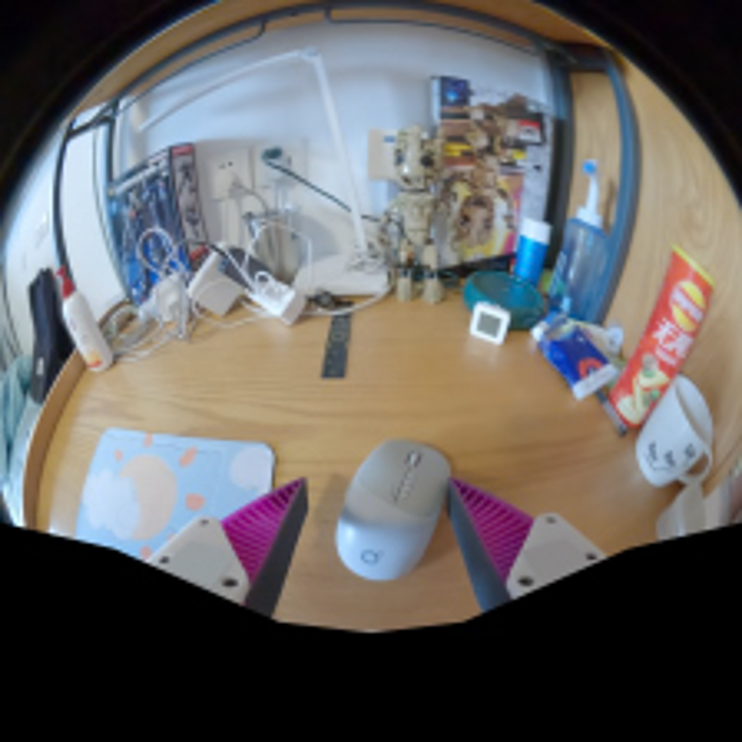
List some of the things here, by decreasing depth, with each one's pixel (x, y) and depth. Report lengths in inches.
- white desk lamp: [332, 276], 16.6 in
- robot figurine: [405, 223], 14.4 in
- teal bowl: [525, 306], 14.2 in
- white power strip: [279, 299], 13.7 in
- small white digital clock: [491, 322], 12.9 in
- blue toothpaste tube: [561, 339], 12.1 in
- white computer mouse: [395, 498], 6.7 in
- white power strip: [200, 554], 2.7 in

